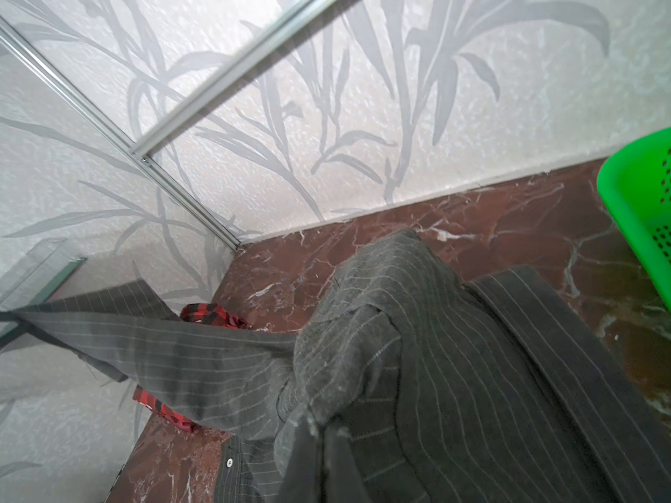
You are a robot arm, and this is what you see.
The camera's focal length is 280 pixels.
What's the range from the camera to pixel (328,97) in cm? 54.1
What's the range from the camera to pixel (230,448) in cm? 47.8
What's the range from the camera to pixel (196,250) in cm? 90.6
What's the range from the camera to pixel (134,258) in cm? 75.8
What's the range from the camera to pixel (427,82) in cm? 48.3
